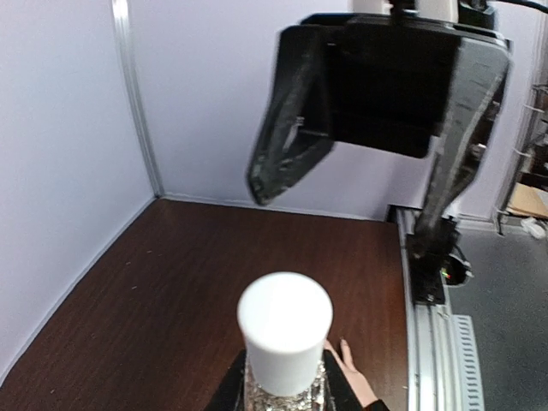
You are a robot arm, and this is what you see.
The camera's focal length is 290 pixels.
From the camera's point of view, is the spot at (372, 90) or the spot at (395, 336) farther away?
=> The spot at (395, 336).
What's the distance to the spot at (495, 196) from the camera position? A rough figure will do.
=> Roughly 0.62 m.
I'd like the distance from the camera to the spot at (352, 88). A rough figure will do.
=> Roughly 0.13 m.
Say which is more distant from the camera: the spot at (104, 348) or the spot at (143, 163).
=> The spot at (143, 163).
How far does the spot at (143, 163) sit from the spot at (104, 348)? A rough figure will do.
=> Roughly 0.56 m.
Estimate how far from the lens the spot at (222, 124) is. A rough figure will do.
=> Roughly 0.71 m.
